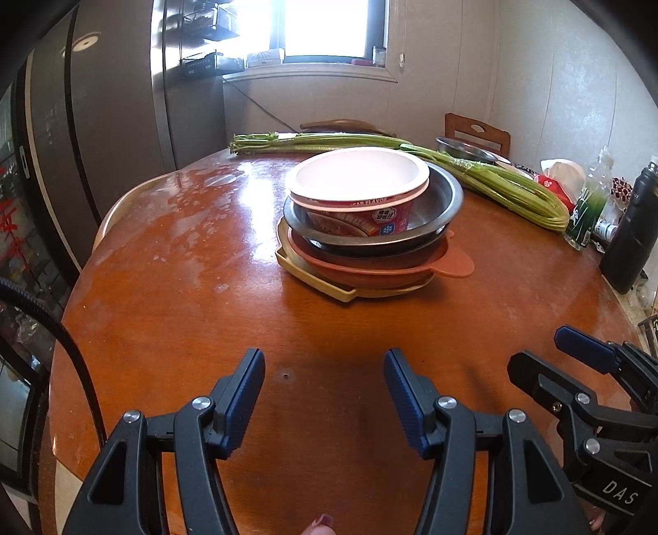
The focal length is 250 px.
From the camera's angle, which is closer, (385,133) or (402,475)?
(402,475)

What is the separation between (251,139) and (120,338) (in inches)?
20.09

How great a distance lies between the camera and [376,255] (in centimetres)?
15.9

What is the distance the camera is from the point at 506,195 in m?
0.361

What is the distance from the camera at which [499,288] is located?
0.222m

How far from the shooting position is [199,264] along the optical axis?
229mm

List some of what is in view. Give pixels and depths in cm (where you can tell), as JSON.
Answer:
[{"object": "steel bowl", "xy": [444, 198]}, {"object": "yellow plate", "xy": [313, 280], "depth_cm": 18.7}, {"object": "instant-noodle cup bowl", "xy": [356, 185], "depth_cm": 20.0}, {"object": "round wooden table", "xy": [185, 288], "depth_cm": 20.4}]

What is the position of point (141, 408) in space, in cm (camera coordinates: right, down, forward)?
(-12.8, 8.4, 12.4)

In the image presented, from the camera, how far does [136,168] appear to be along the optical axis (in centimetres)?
63.5

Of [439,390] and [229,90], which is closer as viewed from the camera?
[439,390]

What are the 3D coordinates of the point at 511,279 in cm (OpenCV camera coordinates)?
(21.3, -0.9, 23.3)

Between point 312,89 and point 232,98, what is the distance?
43.0cm

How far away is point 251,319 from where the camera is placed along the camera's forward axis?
0.186 m

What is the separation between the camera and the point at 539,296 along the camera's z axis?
0.709 ft

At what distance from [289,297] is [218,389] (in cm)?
12.2

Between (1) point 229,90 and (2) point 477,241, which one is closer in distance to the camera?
(2) point 477,241

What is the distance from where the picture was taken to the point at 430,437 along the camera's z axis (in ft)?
0.205

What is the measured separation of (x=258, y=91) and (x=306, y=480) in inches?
58.18
